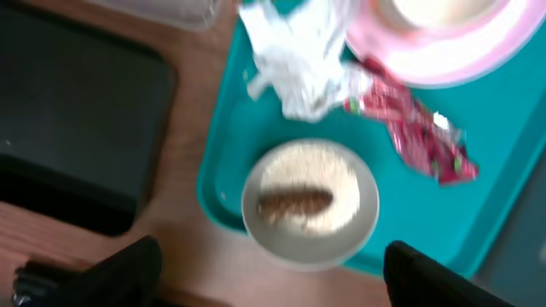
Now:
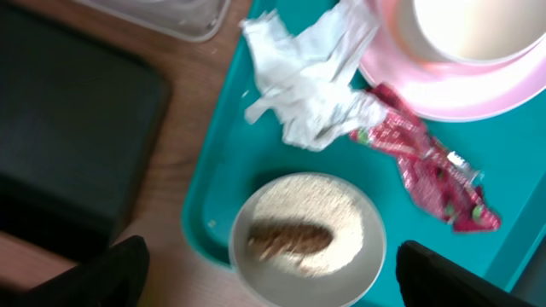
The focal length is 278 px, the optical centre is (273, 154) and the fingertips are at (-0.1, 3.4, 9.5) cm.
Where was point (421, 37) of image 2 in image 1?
[396, 11]
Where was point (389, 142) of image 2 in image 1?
[378, 109]
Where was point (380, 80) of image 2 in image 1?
[366, 52]
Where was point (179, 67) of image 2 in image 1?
[184, 55]
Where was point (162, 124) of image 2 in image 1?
[172, 108]
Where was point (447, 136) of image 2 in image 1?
[433, 102]
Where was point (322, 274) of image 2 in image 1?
[326, 231]
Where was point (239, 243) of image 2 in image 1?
[250, 211]
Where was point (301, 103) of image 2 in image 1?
[296, 78]
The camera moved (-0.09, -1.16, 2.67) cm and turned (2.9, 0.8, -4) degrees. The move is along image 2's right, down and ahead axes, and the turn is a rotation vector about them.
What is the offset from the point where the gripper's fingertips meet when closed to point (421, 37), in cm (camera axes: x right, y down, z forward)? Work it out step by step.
Match in image 1: (396, 11)
Lens distortion: small
With the camera's turn undone = (396, 11) rotated by (-2.9, -0.8, 4) degrees = (397, 38)
Disparity in x = 397 - 421 = -24 px
Pixels from centre = 397 - 273 = 124 px
Depth = (focal length · move right - pixels from centre · move ahead) / disparity = (278 · (-0.09) - 124 · 2.67) / (-24) = (-25.02 - 331.08) / (-24) = -356.1 / (-24) = 14.8 cm
Right of the camera = (x - centre x) · depth / focal length = (421 - 273) · 14.8 / 278 = 7.9 cm
Down from the camera = (y - centre y) · depth / focal length = (37 - 154) · 14.8 / 278 = -6.2 cm
Offset = (right, down, depth) - fingertips = (7.9, -6.2, 14.8) - (-0.1, 3.4, 9.5) = (8.0, -9.6, 5.3) cm
Would closing now pinch that exact spot? no
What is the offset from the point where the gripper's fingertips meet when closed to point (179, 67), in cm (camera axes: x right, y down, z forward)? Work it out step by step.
Match in image 1: (184, 55)
Lens distortion: small
With the camera's turn undone = (184, 55) rotated by (-2.9, -0.8, 4) degrees = (188, 64)
Disparity in x = 188 - 179 = 9 px, too small to triangulate
Depth by eye ≈ 24.5 cm
Right of the camera = (x - centre x) · depth / focal length = (179 - 273) · 24.5 / 278 = -8.3 cm
Down from the camera = (y - centre y) · depth / focal length = (67 - 154) · 24.5 / 278 = -7.7 cm
Offset = (right, down, depth) - fingertips = (-8.3, -7.7, 24.5) - (-0.1, 3.4, 9.5) = (-8.2, -11.1, 15.0) cm
Would closing now pinch that exact spot? no
